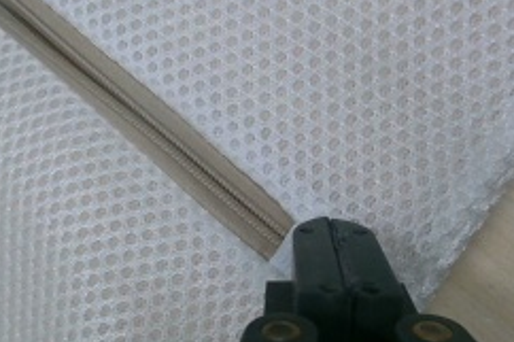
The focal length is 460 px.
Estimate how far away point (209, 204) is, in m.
0.121
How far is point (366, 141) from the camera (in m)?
0.114
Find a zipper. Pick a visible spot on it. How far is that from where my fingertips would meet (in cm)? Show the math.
Where the fingertips would meet: at (326, 266), depth ~ 11.2 cm
Zipper: at (139, 113), depth ~ 12.7 cm
Forward = object depth - fingertip depth = 12.7 - 11.2 = 1.5 cm
Right of the fingertips ~ -5.0 cm
Down from the fingertips ~ -4.1 cm
Straight-line distance = sqrt(forward**2 + right**2 + down**2) = sqrt(1.5**2 + (-5.0)**2 + (-4.1)**2) = 6.6 cm
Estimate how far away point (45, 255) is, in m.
0.130
